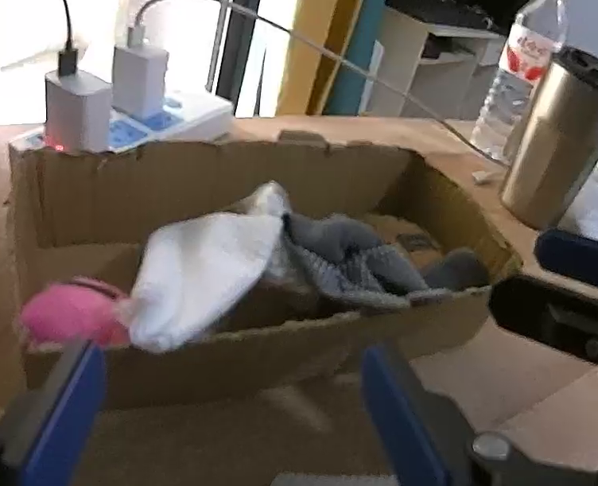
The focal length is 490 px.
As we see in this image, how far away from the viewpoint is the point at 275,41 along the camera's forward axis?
996 millimetres

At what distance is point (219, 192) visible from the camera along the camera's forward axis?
0.288 meters

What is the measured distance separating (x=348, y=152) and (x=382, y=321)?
5.39 inches

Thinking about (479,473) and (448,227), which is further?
(448,227)

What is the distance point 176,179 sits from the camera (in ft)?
0.886

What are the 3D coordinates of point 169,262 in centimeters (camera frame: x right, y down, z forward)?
(-5.3, 0.8, 19.6)

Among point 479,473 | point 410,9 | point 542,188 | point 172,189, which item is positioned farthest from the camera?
point 410,9

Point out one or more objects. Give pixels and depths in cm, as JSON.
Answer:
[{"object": "open cardboard box", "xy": [233, 362], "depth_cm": 19.4}, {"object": "white cloth", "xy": [201, 274], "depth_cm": 19.8}, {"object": "grey dotted glove", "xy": [352, 262], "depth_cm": 24.2}]

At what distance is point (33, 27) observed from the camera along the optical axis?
5.192 feet

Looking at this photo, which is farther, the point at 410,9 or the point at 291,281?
the point at 410,9

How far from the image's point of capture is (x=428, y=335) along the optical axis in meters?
0.256

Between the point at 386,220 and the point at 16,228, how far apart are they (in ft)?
0.743

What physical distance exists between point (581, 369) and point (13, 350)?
36.9 centimetres

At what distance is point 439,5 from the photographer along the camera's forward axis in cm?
141.5

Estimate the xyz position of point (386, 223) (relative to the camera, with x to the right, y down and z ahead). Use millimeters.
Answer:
(58, -12, 319)

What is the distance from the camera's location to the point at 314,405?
0.242 m

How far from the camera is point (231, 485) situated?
0.197 metres

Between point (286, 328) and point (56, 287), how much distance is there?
0.089m
